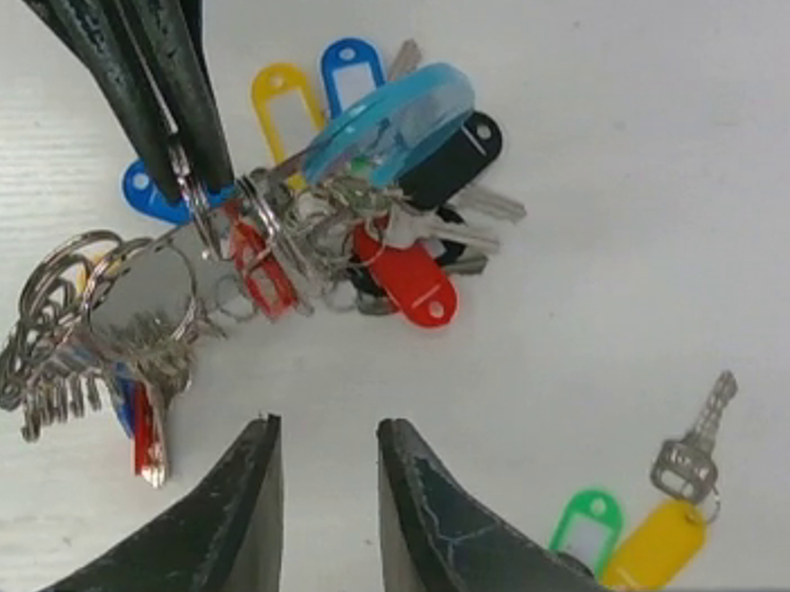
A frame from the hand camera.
[request] If the arm slides the red tag at (410, 275) to the left in the image, does that move it away from or toward the green tag at (590, 530)?
[reply] away from
[request] If the red tag at (410, 275) were pulled directly toward the green tag at (590, 530), would it move to the right or left in the image?
[reply] right
[request] Rotate the picture 90 degrees clockwise: which edge, top or bottom, is the yellow tag at (669, 536) now closer to?
[reply] bottom
[request] Within the frame, could more equal-width items be lined up side by side to the left of the yellow tag at (669, 536) than to its right?
[reply] yes
